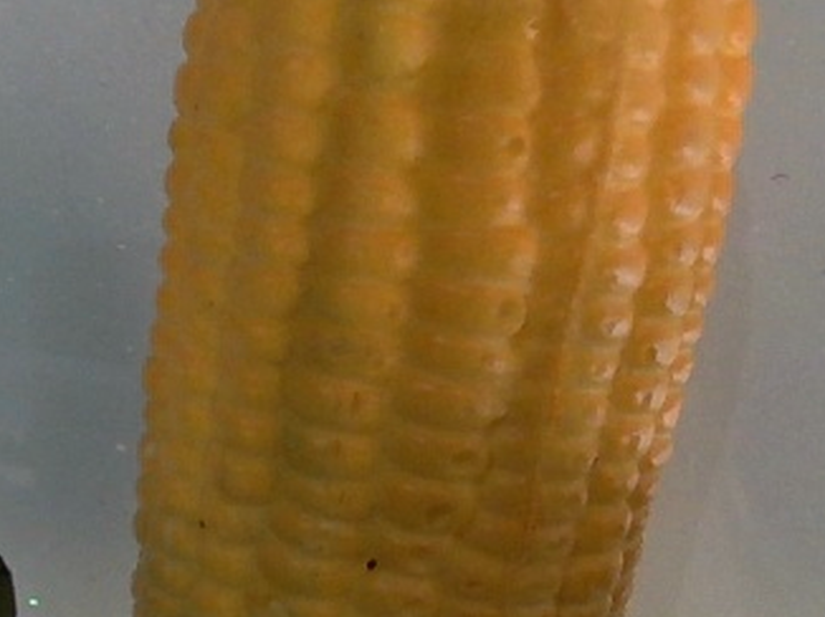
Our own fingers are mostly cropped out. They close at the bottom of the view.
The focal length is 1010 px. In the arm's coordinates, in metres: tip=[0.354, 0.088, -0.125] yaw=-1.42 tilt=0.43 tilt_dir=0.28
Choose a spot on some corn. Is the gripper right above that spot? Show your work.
Corn: pixel (416, 413)
Where the gripper would land: (418, 596)
Offset right in the image ≈ -0.001 m
Offset up in the image ≈ 0.021 m
Image right, in the arm's axes = (cos(yaw), sin(yaw)) = (cos(-1.42), sin(-1.42)) = (0.150, -0.989)
Image up, in the arm's axes = (-sin(yaw), cos(yaw)) = (0.989, 0.150)
Move = offset right · image right + offset up · image up = -0.001 · (0.150, -0.989) + 0.021 · (0.989, 0.150) = (0.021, 0.004) m
New position = tip + move = (0.354, 0.088) + (0.021, 0.004) = (0.375, 0.092) m
Length of the move = √(0.021² + 0.004²) = 0.021 m
Lined up (within 0.02 m)? 0.021 ≥ 0.02, so no
